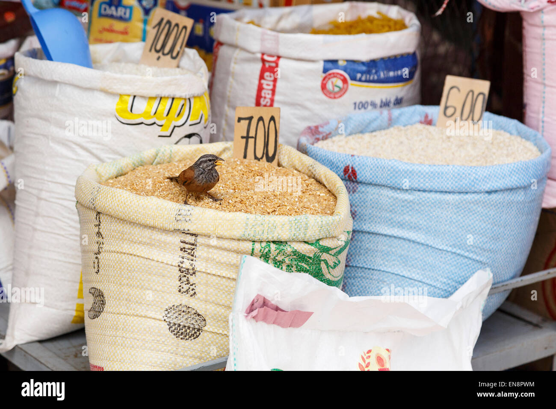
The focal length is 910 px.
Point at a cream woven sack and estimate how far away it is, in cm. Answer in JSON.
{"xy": [186, 260], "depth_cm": 153.2}
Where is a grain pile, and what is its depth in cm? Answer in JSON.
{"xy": [235, 188], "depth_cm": 167.2}
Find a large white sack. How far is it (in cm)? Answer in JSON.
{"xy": [348, 325], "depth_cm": 154.5}
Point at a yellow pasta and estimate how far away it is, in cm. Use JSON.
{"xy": [363, 26], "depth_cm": 234.5}
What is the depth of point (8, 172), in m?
2.107
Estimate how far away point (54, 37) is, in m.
1.912
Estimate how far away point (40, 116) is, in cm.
185.2
